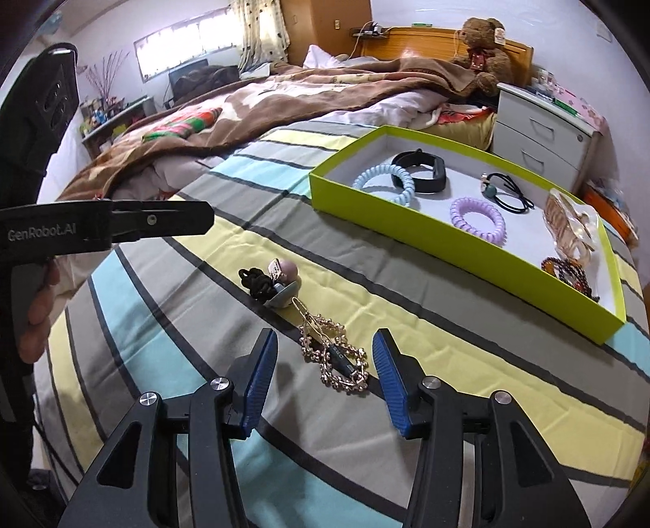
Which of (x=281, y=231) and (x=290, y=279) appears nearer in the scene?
(x=290, y=279)

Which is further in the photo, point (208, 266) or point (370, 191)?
point (370, 191)

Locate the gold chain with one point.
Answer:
(333, 358)

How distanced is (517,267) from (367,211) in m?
0.110

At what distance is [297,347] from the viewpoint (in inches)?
5.30

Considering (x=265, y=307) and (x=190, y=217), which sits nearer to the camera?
(x=190, y=217)

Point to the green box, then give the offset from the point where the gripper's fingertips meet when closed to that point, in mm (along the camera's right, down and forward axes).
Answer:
(447, 240), offset (78, -57, 15)

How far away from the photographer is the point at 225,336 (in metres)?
0.143

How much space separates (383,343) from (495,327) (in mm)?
83

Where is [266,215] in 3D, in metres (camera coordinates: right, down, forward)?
(-0.049, -0.050, 0.211)

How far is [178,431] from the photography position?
6.1 centimetres

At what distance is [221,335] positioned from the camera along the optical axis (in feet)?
0.470

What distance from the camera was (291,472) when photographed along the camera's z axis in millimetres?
92

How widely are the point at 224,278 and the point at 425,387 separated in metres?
0.148

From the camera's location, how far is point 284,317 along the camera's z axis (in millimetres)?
147

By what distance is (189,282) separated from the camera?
173 millimetres

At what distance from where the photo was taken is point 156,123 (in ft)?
3.583

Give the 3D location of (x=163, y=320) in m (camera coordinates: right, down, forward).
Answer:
(-0.116, 0.034, 0.153)

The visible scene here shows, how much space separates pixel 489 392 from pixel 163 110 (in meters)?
2.714
